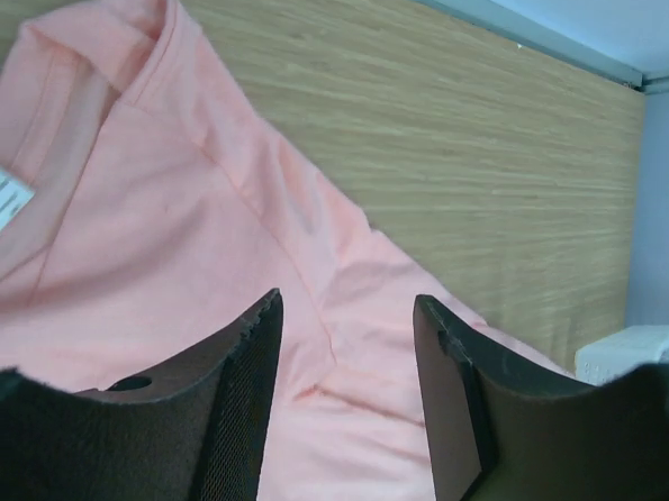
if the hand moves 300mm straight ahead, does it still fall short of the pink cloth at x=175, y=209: no
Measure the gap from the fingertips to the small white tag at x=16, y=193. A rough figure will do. 184mm
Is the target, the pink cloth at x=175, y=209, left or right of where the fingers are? left
